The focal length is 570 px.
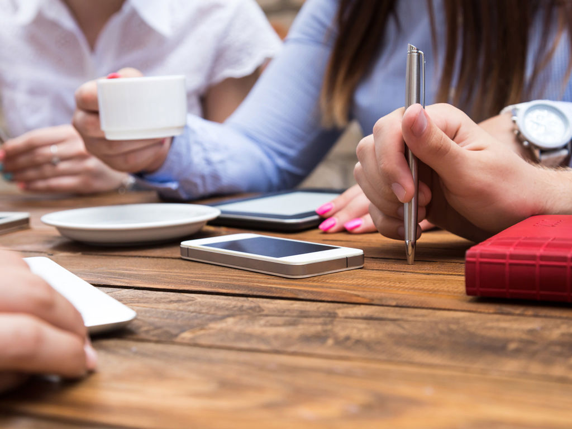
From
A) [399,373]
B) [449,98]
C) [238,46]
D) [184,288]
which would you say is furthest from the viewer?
[238,46]

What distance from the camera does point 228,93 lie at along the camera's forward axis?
6.24 feet

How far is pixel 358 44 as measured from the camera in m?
1.15

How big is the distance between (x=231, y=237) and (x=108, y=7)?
1.36m

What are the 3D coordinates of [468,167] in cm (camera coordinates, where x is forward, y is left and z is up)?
(52, -17, 4)

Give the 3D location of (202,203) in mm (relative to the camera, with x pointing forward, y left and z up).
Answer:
(1094, 159, 21)

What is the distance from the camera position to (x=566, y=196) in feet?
1.90

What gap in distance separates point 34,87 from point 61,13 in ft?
0.84

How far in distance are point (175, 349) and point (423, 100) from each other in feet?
1.02

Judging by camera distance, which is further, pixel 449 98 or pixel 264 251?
pixel 449 98

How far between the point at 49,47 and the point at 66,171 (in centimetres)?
66

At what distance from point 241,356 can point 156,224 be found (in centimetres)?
35

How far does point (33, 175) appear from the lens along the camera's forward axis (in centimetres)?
135

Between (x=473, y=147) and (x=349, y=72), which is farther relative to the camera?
(x=349, y=72)

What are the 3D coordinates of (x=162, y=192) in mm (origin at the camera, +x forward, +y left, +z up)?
(1159, 250, 43)

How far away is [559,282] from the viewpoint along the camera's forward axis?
39cm

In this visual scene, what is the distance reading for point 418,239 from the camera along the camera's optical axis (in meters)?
0.68

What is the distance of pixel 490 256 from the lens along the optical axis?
41 cm

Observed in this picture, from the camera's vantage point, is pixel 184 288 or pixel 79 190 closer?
pixel 184 288

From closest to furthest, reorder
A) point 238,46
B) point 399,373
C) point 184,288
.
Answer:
point 399,373 < point 184,288 < point 238,46

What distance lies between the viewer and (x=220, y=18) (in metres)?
1.86

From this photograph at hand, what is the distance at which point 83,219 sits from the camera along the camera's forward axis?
31.0 inches

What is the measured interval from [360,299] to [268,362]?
134 mm
